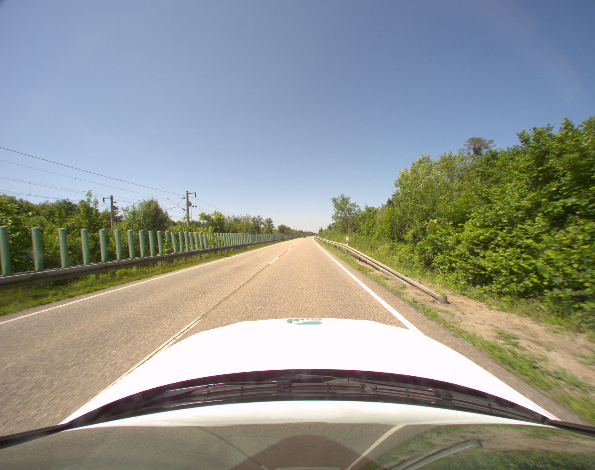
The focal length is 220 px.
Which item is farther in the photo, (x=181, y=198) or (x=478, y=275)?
(x=181, y=198)

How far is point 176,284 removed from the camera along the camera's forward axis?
24.2ft

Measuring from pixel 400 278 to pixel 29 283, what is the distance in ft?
34.5

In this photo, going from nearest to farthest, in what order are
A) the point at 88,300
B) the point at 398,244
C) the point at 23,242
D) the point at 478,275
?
the point at 88,300 → the point at 478,275 → the point at 23,242 → the point at 398,244

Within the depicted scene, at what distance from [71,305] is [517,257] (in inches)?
426

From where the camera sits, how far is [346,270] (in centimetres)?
952

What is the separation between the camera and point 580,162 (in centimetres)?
495

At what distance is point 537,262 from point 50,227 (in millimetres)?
17159

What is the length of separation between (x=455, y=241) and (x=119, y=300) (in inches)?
428

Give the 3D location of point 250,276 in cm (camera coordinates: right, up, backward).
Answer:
(-189, -159, -827)

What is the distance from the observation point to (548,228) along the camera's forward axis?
5360 mm

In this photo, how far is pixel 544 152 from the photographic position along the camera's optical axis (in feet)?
18.0

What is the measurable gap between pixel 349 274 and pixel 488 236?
4.42 metres

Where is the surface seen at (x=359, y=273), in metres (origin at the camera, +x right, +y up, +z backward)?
(2.29, -1.56, -8.87)

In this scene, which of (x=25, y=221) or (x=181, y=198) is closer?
(x=25, y=221)

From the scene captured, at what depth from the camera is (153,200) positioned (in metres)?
16.3

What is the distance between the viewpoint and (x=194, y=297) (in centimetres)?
574

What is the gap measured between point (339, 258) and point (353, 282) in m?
7.96

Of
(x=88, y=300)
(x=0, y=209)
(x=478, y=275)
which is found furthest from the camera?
(x=0, y=209)

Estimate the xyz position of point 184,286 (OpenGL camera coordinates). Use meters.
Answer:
(-3.63, -1.63, -6.90)

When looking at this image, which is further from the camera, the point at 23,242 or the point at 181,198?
the point at 181,198

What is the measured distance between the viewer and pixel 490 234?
6.60 meters

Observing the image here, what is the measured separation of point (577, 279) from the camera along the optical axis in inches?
165
